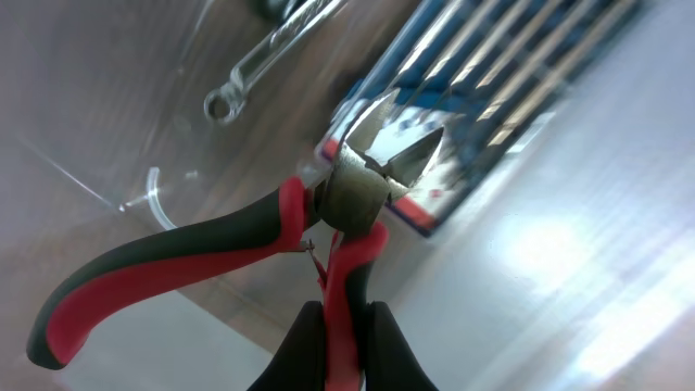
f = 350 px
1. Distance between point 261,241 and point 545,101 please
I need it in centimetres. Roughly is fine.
14
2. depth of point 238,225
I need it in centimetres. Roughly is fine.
8
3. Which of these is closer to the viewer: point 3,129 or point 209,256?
point 209,256
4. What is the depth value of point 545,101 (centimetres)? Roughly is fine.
16
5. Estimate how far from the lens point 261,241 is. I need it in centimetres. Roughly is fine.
8
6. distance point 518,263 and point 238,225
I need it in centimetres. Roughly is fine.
15
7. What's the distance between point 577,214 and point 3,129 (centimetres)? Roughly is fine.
31
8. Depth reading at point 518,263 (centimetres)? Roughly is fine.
18
